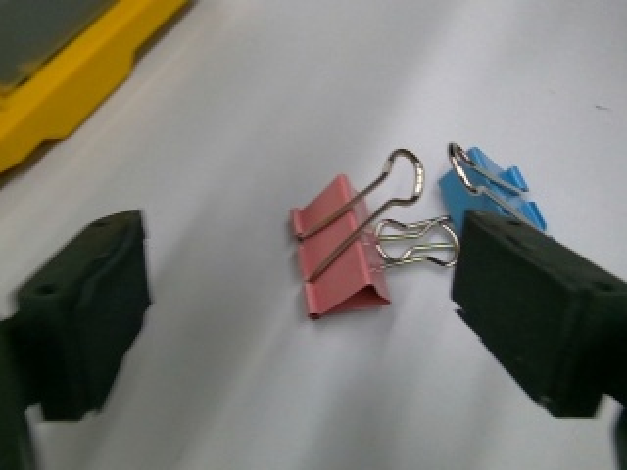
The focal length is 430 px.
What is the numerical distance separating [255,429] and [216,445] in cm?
1.3

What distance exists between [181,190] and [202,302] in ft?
0.171

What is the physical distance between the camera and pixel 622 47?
0.658 ft

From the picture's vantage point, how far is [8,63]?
168mm

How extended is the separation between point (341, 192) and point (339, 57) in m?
0.099

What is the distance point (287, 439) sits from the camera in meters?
0.125

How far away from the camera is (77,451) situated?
12.4cm

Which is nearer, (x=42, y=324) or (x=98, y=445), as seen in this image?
(x=42, y=324)

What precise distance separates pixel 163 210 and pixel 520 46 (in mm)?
179

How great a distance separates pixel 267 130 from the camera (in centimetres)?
18.8

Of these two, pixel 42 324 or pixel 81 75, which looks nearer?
pixel 42 324

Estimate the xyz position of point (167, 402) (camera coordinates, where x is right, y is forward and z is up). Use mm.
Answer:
(-47, 131, -53)

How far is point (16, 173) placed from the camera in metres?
0.183

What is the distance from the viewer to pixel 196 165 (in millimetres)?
180

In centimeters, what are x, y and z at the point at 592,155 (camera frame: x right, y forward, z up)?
(10.6, 17.2, 3.0)

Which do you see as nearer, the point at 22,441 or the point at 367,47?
the point at 22,441

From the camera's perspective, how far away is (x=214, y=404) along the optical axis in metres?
0.130
